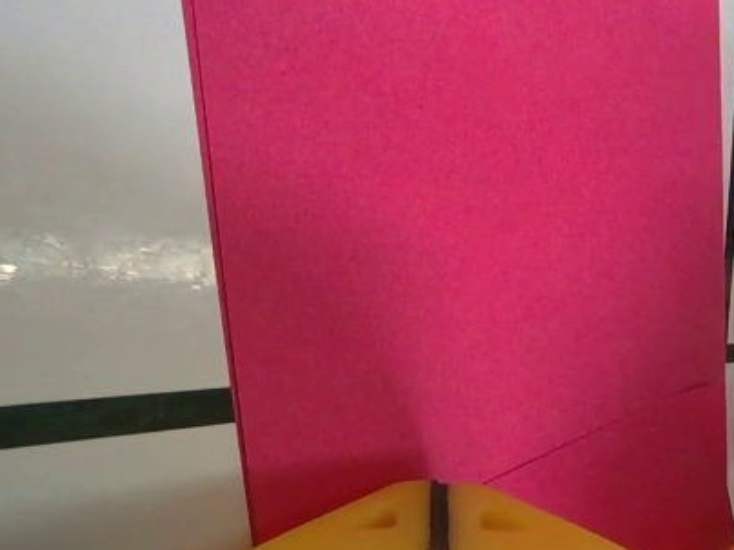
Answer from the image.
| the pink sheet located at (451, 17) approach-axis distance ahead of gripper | 3.1 cm |
